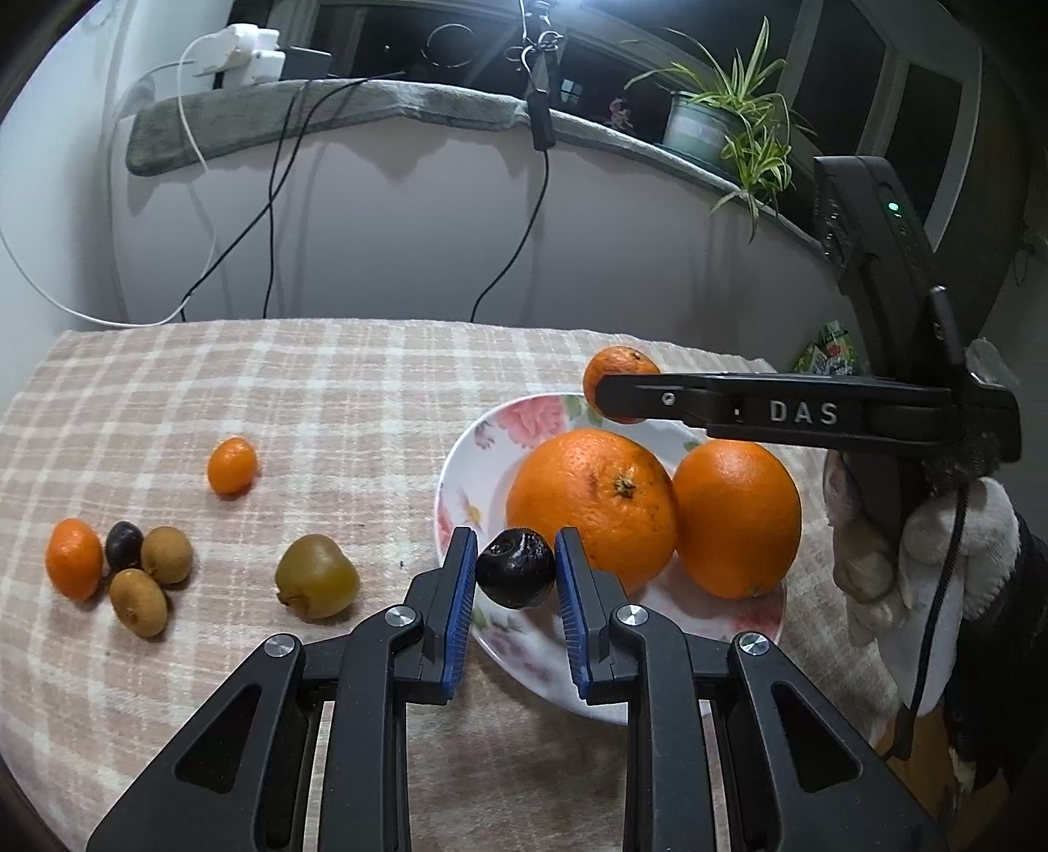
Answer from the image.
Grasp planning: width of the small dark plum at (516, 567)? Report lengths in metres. 0.023m
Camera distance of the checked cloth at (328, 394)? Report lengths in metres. 0.226m
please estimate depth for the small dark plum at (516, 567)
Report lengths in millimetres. 112mm
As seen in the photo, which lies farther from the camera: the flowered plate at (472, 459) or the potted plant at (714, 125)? the potted plant
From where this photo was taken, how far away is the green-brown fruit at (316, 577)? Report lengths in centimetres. 12.6cm
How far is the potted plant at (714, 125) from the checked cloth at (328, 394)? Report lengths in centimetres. 58.7cm
